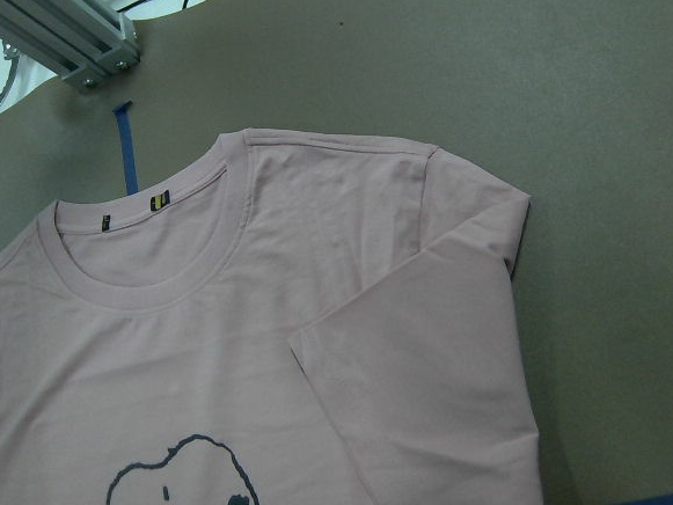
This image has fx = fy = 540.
1. Which is farther out, the spot at pixel [378, 72] or the spot at pixel [531, 312]? Answer in a sentence.
The spot at pixel [378, 72] is the more distant one.
2. How far is the spot at pixel [282, 167] from me, looking through this camera in millimetres? Tell me briefly.
Estimated at 356 mm.
3. Where along the depth axis is the spot at pixel [143, 423], counting from the camera in millimetres? Answer in a sentence.
It's roughly 351 mm from the lens.
4. How far is the spot at pixel [168, 503] from where the picture was taken in millimetres? Tell me briefly.
333 mm or so.
5. Length of the straight line joining the spot at pixel [381, 344] and the spot at pixel [187, 235] in millimetres? Tell me briefly.
~159 mm
6. Say the depth of the spot at pixel [187, 235]. (Unit: millimetres) Tell me briefly.
372 mm, roughly.
7. Is the spot at pixel [381, 344] less than 440 mm from the camera? Return a boolean.
True
